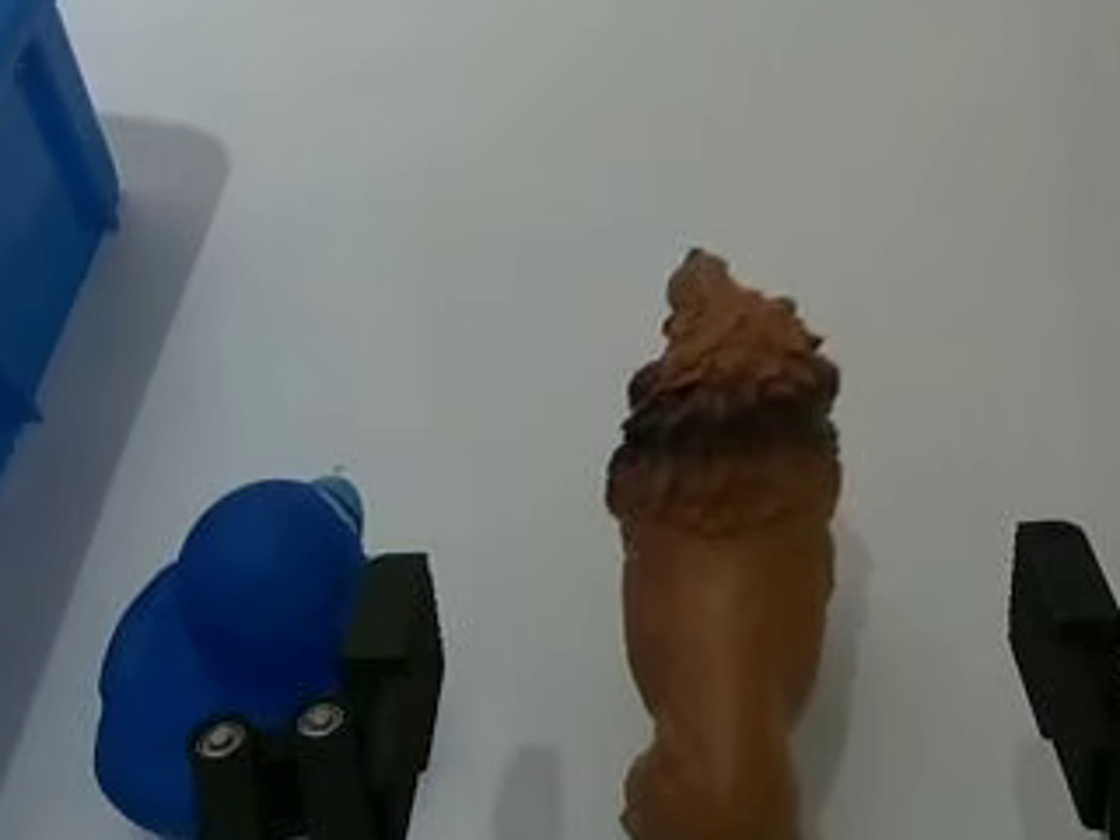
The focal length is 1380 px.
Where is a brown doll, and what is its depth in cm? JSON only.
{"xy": [726, 477], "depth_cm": 18.6}
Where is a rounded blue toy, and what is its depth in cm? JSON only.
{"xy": [236, 631], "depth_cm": 19.5}
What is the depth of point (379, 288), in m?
0.280
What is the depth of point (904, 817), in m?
0.219
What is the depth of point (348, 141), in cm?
30.6
